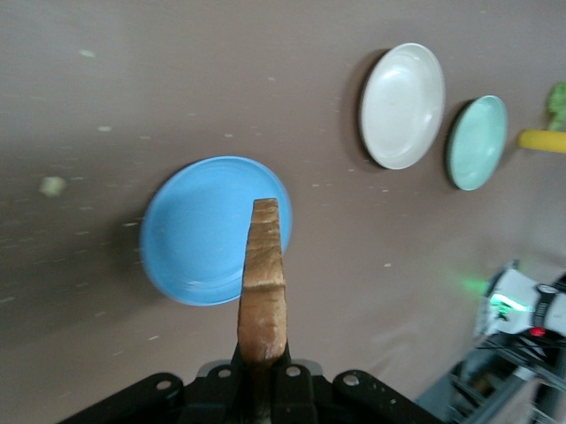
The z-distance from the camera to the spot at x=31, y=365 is 37.3 centimeters.
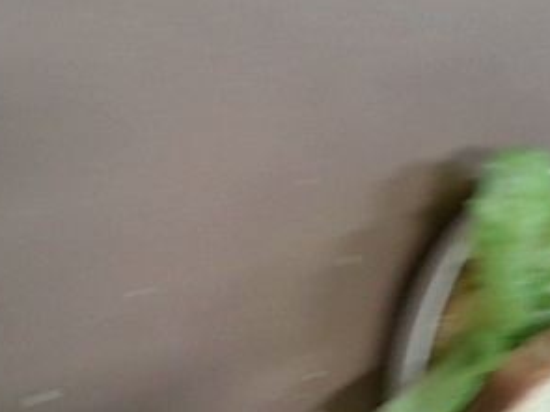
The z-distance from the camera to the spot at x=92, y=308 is 23.2 centimeters.
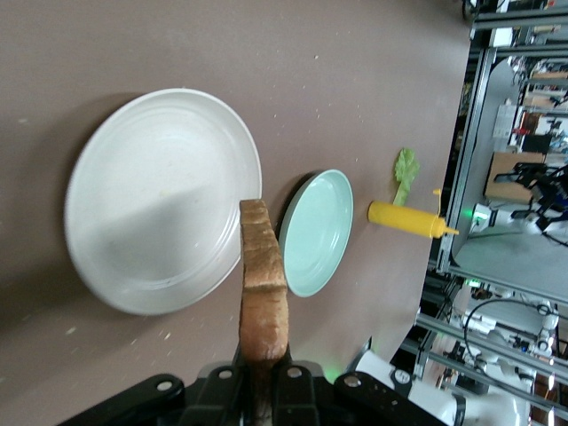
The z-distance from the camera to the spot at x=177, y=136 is 30.8 centimeters.
